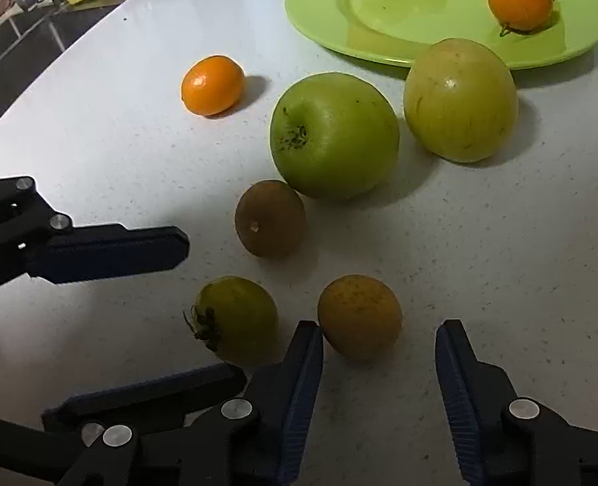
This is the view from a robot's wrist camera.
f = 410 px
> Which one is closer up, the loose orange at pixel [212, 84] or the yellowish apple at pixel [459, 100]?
yellowish apple
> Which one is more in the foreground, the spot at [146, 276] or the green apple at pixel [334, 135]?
green apple at pixel [334, 135]
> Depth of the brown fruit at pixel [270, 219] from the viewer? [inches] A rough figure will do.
6
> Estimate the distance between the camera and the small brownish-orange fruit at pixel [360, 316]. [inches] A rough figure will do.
5
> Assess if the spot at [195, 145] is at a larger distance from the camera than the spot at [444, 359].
Yes.
